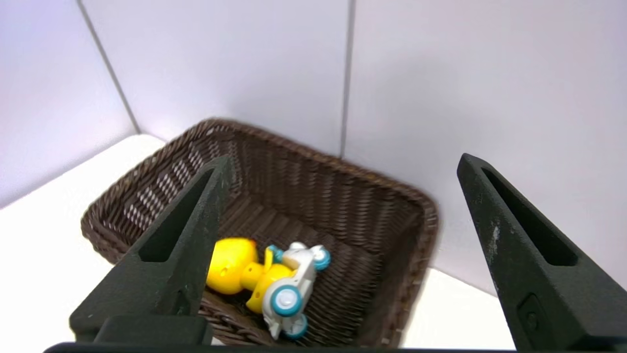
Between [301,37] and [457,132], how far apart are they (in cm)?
15.7

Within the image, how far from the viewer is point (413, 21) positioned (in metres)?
0.226

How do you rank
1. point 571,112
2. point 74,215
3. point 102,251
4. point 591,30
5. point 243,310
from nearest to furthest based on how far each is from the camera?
point 591,30, point 571,112, point 102,251, point 243,310, point 74,215

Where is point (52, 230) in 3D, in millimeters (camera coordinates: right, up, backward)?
(-338, -67, -403)

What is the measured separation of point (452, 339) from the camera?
312 millimetres

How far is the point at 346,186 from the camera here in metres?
0.342

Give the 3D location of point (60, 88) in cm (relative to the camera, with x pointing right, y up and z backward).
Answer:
(-36.0, 12.8, -44.5)

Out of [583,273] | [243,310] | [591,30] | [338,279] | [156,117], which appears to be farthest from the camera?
[156,117]

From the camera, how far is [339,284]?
1.130 feet

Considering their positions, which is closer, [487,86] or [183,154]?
[487,86]

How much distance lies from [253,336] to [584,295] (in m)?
0.197

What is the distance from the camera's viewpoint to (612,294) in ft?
0.219

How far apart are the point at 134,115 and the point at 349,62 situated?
44.0 centimetres

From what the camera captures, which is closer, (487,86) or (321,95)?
(487,86)

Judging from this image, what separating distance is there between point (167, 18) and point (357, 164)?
0.273 meters

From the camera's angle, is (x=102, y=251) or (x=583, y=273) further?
(x=102, y=251)

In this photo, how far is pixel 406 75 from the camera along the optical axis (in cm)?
25.3

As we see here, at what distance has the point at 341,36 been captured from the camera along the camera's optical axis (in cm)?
26.2

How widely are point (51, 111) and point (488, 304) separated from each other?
0.613 meters

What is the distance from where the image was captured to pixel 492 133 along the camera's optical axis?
9.61 inches

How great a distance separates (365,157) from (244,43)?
0.556 feet

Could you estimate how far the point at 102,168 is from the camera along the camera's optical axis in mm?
495

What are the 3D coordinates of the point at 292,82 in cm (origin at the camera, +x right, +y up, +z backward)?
(-2.4, 9.7, -32.0)
